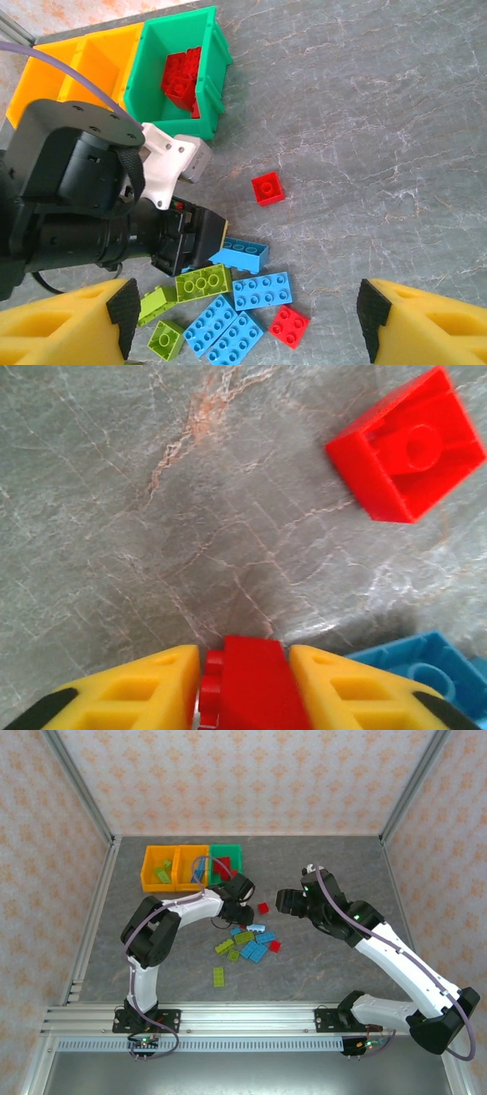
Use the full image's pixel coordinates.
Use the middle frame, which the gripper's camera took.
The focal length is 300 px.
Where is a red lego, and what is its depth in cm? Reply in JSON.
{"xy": [250, 696], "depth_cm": 7.5}
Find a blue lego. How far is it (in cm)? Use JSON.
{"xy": [426, 669], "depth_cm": 10.0}
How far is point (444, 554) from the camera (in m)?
0.12
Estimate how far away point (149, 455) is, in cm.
9.1
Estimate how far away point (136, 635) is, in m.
0.10
